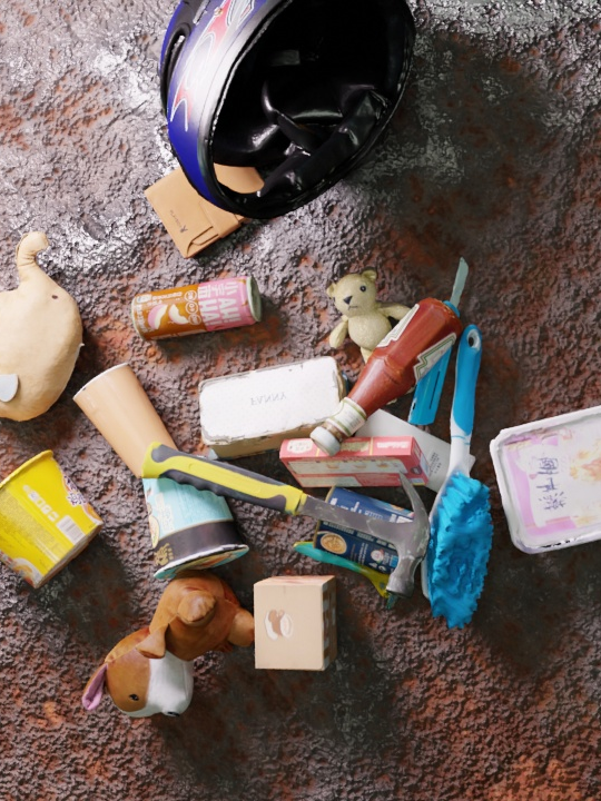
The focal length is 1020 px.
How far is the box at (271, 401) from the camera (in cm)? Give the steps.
Edge pixels: (199, 421), (345, 393)
True span ≈ 17.0 cm
Span in the image = sqrt((345 - 199)^2 + (421 - 393)^2) = 149 px
Distance from the camera = focal length * true span / span in the image = 1020 * 17.0 / 149 = 116.4 cm
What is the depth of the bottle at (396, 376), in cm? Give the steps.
Edge pixels: (452, 306), (319, 446)
True span ≈ 20.9 cm
Span in the image = sqrt((452 - 319)^2 + (446 - 306)^2) = 193 px
Distance from the camera = focal length * true span / span in the image = 1020 * 20.9 / 193 = 110.5 cm
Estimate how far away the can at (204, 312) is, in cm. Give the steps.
Edge pixels: (132, 319), (260, 299)
True span ≈ 15.3 cm
Span in the image = sqrt((260 - 132)^2 + (319 - 299)^2) = 130 px
Distance from the camera = focal length * true span / span in the image = 1020 * 15.3 / 130 = 120.0 cm
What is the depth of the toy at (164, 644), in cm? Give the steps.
Edge pixels: (87, 710), (219, 578)
True span ≈ 20.9 cm
Span in the image = sqrt((219 - 87)^2 + (710 - 578)^2) = 187 px
Distance from the camera = focal length * true span / span in the image = 1020 * 20.9 / 187 = 114.0 cm
